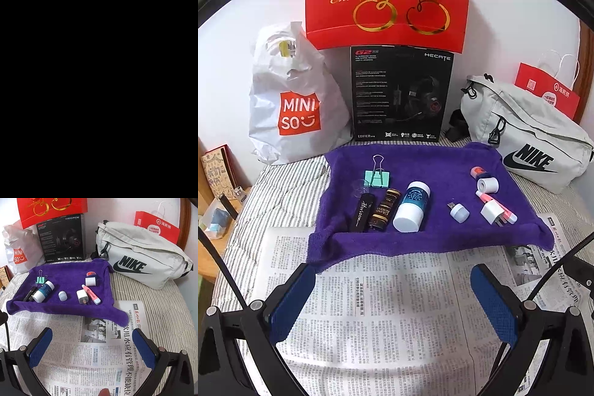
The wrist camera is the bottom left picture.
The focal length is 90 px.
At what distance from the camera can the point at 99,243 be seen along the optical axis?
0.313 meters

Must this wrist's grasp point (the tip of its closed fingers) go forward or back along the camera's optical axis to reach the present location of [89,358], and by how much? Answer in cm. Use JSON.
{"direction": "forward", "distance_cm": 4.2}

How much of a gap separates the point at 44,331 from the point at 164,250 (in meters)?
0.366

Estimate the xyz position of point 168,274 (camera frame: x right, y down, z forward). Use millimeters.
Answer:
(233, -76, 244)

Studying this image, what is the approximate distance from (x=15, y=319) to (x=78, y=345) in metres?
0.237

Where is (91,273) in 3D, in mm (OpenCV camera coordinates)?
(-24, -82, 318)

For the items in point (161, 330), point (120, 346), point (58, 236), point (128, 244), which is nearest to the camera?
point (120, 346)

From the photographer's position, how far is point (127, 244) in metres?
0.280

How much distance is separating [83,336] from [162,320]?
9.29 inches

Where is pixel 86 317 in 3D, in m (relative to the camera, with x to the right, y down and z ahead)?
(-0.031, 0.052, 0.238)

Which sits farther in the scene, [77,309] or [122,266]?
[122,266]

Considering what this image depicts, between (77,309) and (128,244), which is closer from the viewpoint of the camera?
(77,309)

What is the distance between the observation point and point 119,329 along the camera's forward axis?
0.217 meters

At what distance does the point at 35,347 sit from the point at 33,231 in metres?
0.530

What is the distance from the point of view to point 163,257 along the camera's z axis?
0.236 meters

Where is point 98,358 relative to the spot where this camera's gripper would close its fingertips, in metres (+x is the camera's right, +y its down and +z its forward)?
(0.009, 0.088, 0.042)

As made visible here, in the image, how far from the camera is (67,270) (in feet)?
1.150

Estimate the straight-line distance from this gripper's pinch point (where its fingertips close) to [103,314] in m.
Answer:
0.096

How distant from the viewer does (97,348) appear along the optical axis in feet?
0.613

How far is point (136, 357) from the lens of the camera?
0.167 m

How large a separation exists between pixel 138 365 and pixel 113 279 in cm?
28.4

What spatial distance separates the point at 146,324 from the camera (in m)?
0.220

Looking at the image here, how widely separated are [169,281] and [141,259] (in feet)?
0.768

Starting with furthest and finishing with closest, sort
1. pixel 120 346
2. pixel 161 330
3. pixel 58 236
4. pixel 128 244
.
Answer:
pixel 58 236 → pixel 128 244 → pixel 161 330 → pixel 120 346

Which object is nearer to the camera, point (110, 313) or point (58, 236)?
point (110, 313)

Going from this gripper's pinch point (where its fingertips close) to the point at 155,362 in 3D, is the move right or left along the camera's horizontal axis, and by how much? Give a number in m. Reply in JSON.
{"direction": "right", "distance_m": 0.054}

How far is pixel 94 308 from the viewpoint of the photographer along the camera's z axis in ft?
0.703
